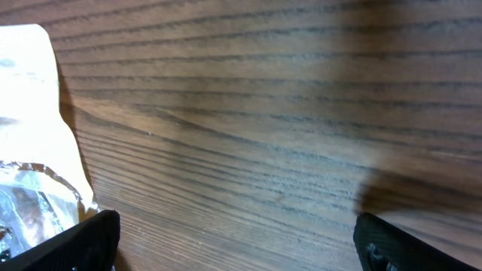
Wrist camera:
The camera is 3.5 inches above the table.
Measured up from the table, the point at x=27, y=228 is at 1.0 inches.
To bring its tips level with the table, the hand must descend 0.9 inches.
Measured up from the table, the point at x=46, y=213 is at 0.7 inches.
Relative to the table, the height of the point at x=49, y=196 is 0.6 inches.
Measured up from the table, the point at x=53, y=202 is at 0.6 inches.
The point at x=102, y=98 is 0.0 inches above the table.
